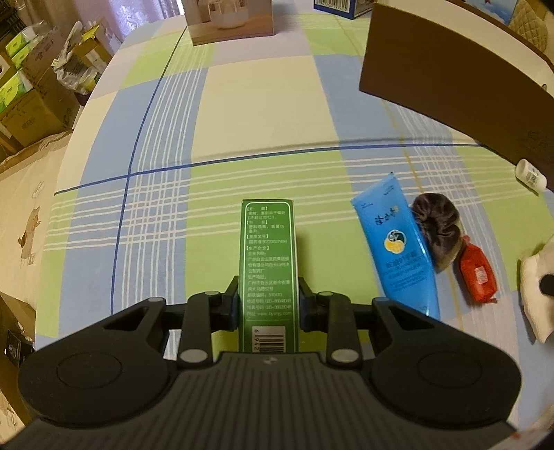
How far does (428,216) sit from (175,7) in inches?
57.55

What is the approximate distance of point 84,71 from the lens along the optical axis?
0.666m

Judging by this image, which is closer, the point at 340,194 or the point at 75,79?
the point at 340,194

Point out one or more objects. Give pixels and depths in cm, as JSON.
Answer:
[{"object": "checked tablecloth", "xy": [262, 114], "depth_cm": 26.1}]

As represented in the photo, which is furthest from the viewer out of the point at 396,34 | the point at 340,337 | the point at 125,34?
the point at 125,34

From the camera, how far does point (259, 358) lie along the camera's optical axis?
60 mm

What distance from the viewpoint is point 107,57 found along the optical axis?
66.6 centimetres

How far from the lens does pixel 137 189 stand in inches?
9.22

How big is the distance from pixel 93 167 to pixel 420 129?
15.02 inches

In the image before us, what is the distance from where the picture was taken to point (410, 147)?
0.769 ft

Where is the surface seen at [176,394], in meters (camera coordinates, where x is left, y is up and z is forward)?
(0.021, -0.039, 0.045)

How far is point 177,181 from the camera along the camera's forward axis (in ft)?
0.767

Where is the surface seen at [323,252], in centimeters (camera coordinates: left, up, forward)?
(-4.1, -2.5, 19.7)

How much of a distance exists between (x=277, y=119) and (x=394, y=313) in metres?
0.225

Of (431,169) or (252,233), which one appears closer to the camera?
(252,233)

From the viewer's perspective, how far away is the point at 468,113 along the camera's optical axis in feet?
0.691

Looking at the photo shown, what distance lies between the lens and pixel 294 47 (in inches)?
12.46

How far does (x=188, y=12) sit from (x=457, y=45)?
35.8 cm
